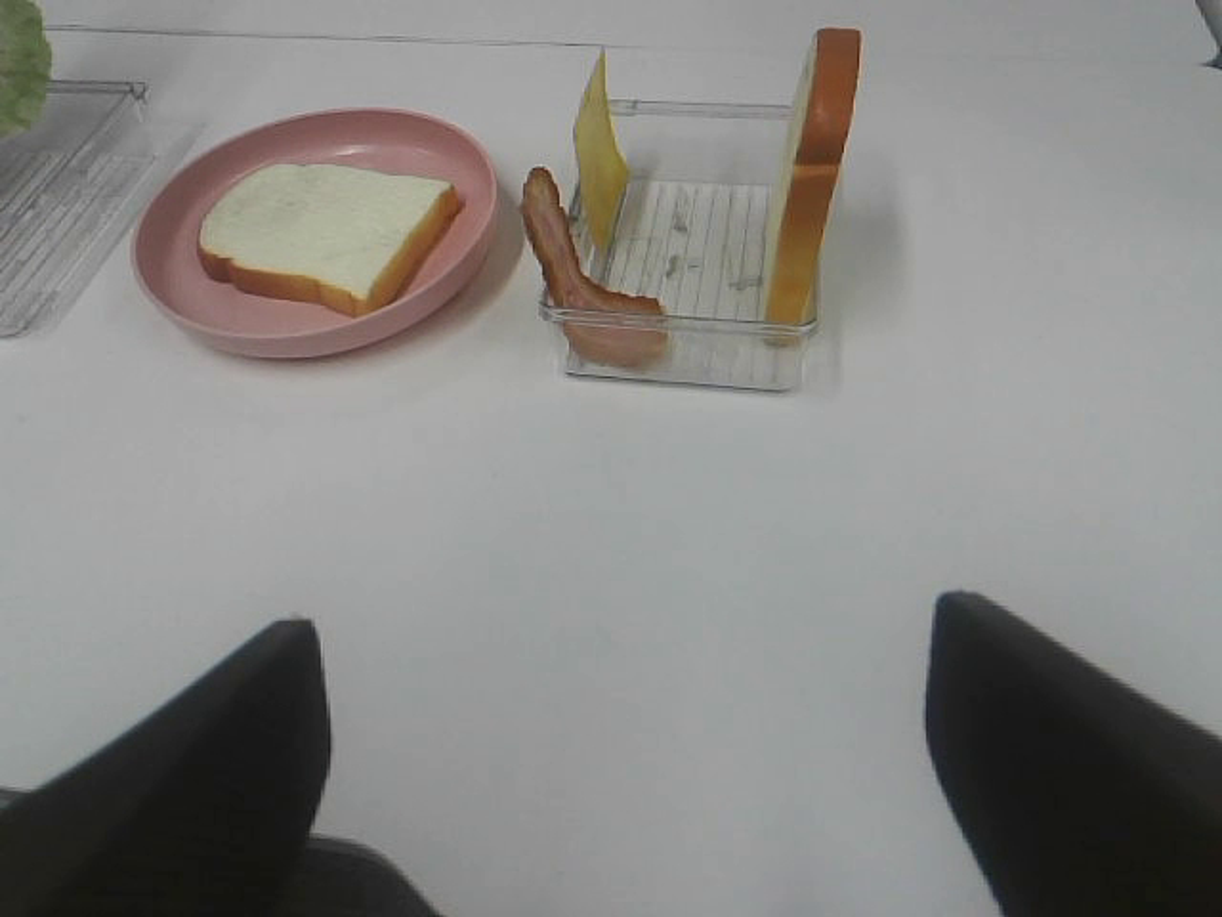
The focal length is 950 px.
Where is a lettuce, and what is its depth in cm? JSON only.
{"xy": [23, 42], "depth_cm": 52.3}
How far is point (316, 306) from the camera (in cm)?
52.7
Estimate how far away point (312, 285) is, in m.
0.517
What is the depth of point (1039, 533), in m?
0.414
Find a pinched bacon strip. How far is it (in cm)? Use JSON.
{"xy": [631, 348], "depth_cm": 46.6}
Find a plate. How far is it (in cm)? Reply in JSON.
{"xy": [231, 319], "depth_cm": 52.3}
